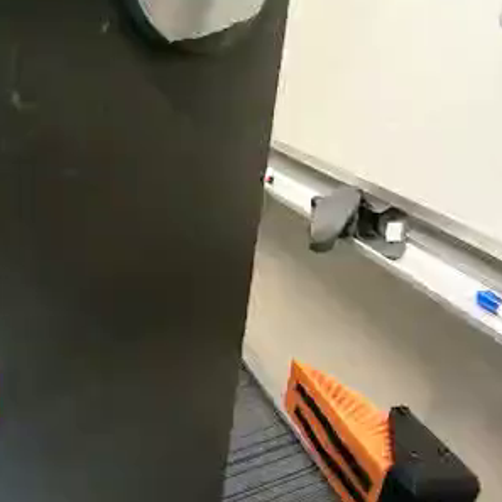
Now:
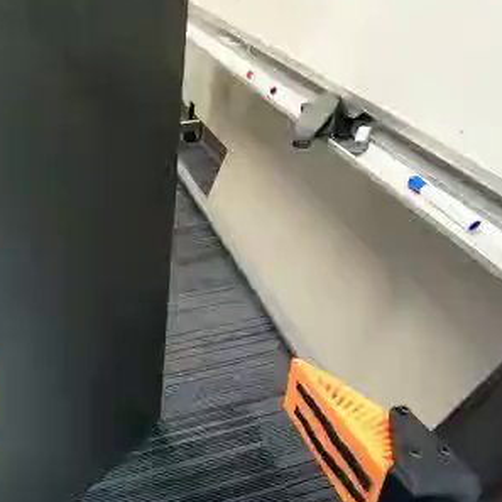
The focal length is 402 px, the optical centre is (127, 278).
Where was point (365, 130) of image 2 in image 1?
[398, 228]
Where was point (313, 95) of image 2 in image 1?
[320, 184]
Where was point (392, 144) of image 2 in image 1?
[436, 244]
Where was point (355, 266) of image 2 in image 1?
[393, 374]
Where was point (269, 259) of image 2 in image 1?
[280, 355]
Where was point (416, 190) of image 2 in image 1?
[492, 309]
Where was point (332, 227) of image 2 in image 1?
[355, 325]
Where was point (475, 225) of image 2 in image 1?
out of view
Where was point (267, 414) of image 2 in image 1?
out of view
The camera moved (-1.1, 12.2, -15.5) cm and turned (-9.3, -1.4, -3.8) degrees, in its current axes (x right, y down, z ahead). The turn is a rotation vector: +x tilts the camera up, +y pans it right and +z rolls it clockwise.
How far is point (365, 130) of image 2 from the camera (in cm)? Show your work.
In image 1: (398, 228)
Lens distortion: small
Without the rotation = (398, 228) rotated by (9.3, 1.4, 3.8) degrees = (426, 178)
Parallax in x = 426 − 365 = 61 px
Pixels from centre = 426 − 127 = 299 px
Depth = (focal length × move right − pixels from centre × move ahead) ÷ parallax = (402 × (-1.1) − 299 × (-15.5)) ÷ 61 = (-442.2 − (-4634.5)) ÷ 61 = 4192.3 ÷ 61 = 68.7 cm
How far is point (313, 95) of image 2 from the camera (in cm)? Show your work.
In image 1: (320, 184)
Lens distortion: small
Without the rotation = (320, 184) rotated by (9.3, 1.4, 3.8) degrees = (351, 125)
Parallax in x = 351 − 313 = 38 px
Pixels from centre = 351 − 127 = 224 px
Depth = (focal length × move right − pixels from centre × move ahead) ÷ parallax = (402 × (-1.1) − 224 × (-15.5)) ÷ 38 = (-442.2 − (-3472)) ÷ 38 = 3029.8 ÷ 38 = 79.7 cm
